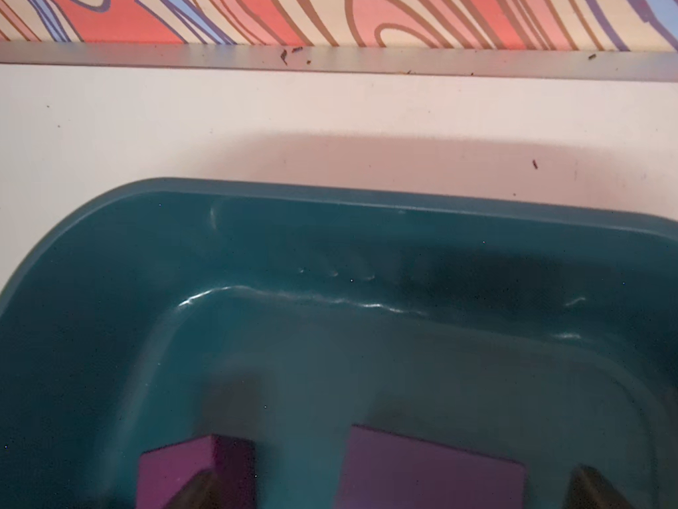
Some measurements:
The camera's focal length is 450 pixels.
nearer the camera, the purple cube at pixel 169,476 or the storage bin at pixel 465,228	The storage bin.
depth reading for the point at 151,480	16 centimetres.
the point at 519,224 → the point at 537,381 length	7 centimetres.
which farther the oblong purple brick at pixel 428,498 or the point at 240,311	The point at 240,311.
the point at 537,381 depth	16 centimetres.
the storage bin at pixel 465,228 / the point at 240,311 distance	12 centimetres.
lens-to-point at 587,25 distance	23 centimetres.
dist the purple cube at pixel 169,476 to the oblong purple brick at pixel 428,498	9 centimetres.
